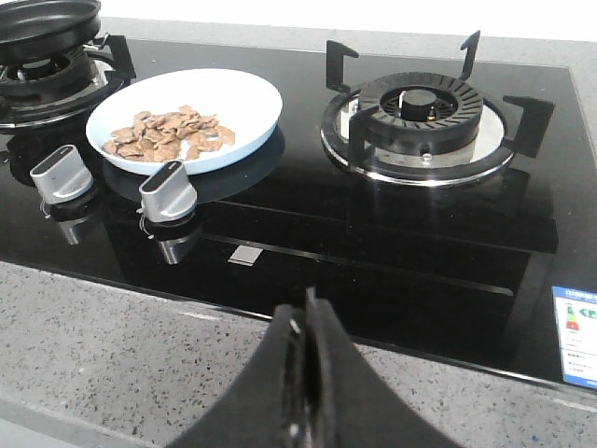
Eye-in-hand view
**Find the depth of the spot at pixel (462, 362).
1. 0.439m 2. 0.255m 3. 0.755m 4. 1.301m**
2.

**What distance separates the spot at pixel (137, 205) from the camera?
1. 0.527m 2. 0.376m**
2.

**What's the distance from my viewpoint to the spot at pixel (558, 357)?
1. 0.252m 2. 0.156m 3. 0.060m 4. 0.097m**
1.

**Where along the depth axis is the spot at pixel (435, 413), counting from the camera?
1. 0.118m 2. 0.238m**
2.

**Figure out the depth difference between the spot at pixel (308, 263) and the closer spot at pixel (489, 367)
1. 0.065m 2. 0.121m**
1.

